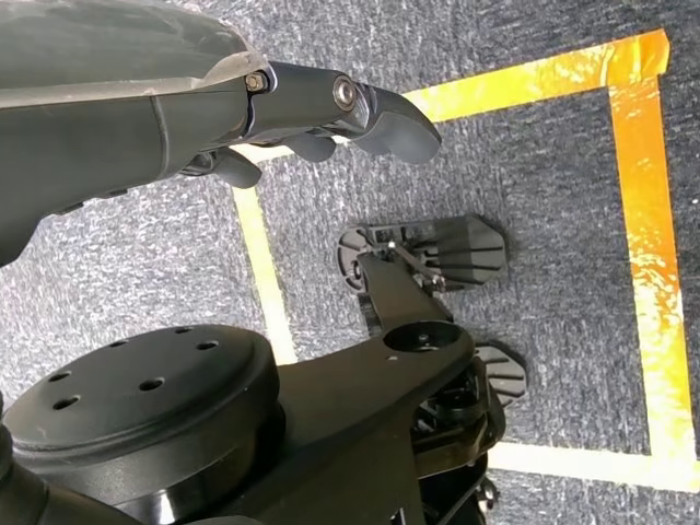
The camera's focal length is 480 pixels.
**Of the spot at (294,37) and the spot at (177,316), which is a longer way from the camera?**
The spot at (177,316).

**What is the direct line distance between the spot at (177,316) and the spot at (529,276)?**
Approx. 77.4 centimeters.

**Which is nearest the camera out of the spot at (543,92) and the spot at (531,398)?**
The spot at (543,92).

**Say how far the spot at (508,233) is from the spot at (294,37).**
Approx. 49.0 centimeters.

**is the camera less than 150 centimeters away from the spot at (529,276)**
Yep.

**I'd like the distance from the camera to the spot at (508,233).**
Approx. 76.2 centimeters.

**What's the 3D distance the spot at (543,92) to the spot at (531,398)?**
Approx. 48.7 centimeters.

